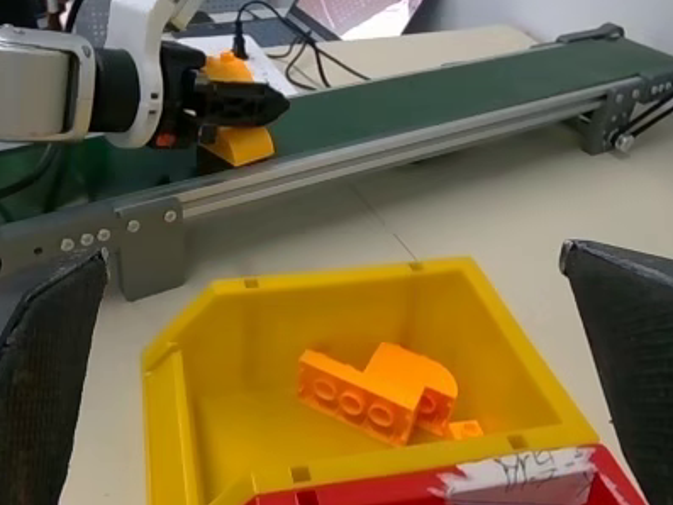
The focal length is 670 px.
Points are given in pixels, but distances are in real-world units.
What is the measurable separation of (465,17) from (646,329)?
3.492ft

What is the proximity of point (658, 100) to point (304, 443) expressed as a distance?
517 millimetres

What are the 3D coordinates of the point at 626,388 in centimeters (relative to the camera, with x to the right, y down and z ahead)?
(3.7, 1.7, 9.1)

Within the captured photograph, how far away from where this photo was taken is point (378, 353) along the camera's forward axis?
1.164 ft

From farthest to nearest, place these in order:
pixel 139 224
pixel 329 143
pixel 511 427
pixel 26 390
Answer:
pixel 329 143 > pixel 139 224 > pixel 511 427 > pixel 26 390

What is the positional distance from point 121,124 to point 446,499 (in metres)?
0.25

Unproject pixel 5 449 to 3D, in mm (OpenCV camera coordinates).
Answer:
(-33, 20, 65)

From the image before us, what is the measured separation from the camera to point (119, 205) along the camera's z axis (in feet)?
1.21

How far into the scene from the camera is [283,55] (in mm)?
796

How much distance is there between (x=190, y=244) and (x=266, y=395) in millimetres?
145

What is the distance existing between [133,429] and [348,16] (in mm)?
1095

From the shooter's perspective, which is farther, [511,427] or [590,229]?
[590,229]

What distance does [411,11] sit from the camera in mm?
1127

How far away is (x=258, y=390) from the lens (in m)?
0.36

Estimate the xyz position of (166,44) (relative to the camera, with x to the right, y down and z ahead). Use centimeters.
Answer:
(-9.8, -12.1, 37.3)

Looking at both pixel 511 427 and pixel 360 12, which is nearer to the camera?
pixel 511 427

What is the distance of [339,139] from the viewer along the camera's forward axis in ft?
1.55

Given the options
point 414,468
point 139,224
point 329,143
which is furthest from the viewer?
point 329,143

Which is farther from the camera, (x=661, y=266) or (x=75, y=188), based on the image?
(x=75, y=188)

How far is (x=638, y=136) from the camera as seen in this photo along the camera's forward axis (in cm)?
70.7

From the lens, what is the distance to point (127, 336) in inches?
15.43

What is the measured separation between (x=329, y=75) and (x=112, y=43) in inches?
16.57

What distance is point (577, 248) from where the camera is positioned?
0.10 meters
